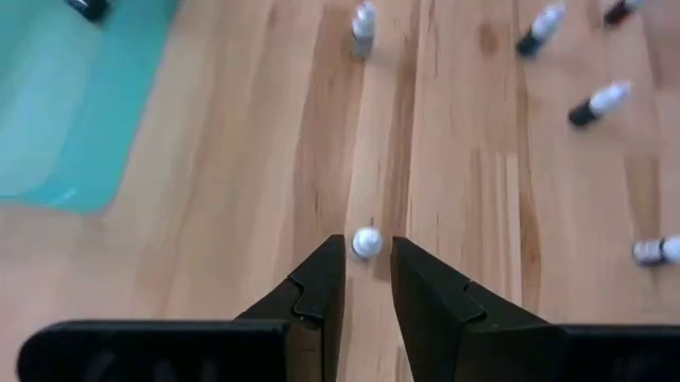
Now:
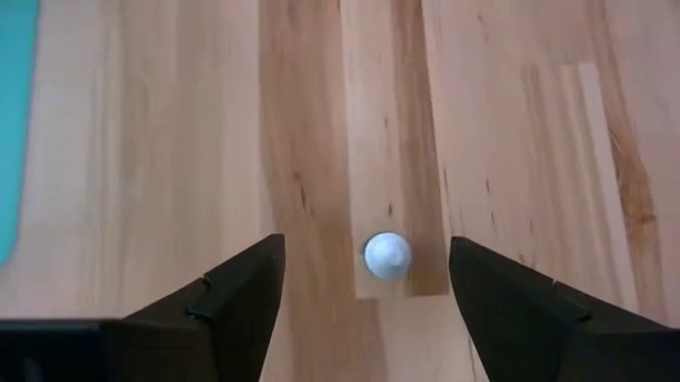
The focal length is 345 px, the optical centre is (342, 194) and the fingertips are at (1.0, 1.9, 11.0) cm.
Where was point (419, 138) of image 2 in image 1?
[398, 180]
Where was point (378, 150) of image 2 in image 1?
[371, 182]
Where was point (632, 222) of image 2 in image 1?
[526, 258]
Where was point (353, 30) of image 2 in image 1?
[368, 101]
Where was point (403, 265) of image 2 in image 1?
[374, 256]
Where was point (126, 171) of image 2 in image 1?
[199, 167]
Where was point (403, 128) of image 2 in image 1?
[389, 172]
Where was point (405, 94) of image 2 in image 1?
[394, 150]
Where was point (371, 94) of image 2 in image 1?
[372, 146]
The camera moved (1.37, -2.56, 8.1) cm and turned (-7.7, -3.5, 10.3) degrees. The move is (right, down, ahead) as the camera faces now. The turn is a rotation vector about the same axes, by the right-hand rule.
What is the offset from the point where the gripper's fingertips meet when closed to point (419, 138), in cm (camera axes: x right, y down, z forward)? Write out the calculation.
In image 1: (398, 180)
Lens distortion: small
Without the rotation = (398, 180) rotated by (7.7, 3.5, -10.3) degrees = (413, 121)
Parallax in y = 121 - 138 = -17 px
Pixels from centre = 121 - 194 = -73 px
Depth = (focal length × move down - pixels from centre × move ahead) / parallax = (345 × (-2.56) - (-73) × 8.1) / (-17) = (-883.2 - (-591.3)) / (-17) = -291.9 / (-17) = 17.2 cm
Right of the camera = (x - centre x) × depth / focal length = (419 - 342) × 17.2 / 345 = 3.8 cm
Down from the camera = (y - centre y) × depth / focal length = (138 - 194) × 17.2 / 345 = -2.8 cm
From the fingertips = (right, down, depth) - fingertips = (3.8, -2.8, 17.2) - (1.0, 1.9, 11.0) = (2.8, -4.7, 6.2) cm
Would closing now pinch that exact spot? no
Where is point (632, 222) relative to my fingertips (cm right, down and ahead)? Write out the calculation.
In image 1: (526, 258)
Lens distortion: small
Without the rotation = (526, 258) rotated by (7.7, 3.5, -10.3) degrees = (557, 176)
Parallax in x = 557 - 632 = -75 px
Pixels from centre = 557 - 342 = 215 px
Depth = (focal length × move right - pixels from centre × move ahead) / parallax = (345 × 1.37 - 215 × 8.1) / (-75) = (472.65 - 1741.5) / (-75) = -1268.85 / (-75) = 16.9 cm
Right of the camera ≈ 14.4 cm
Down from the camera ≈ 1.4 cm
From the fingertips = (right, down, depth) - fingertips = (14.4, 1.4, 16.9) - (1.0, 1.9, 11.0) = (13.4, -0.5, 5.9) cm
Would closing now pinch that exact spot? no
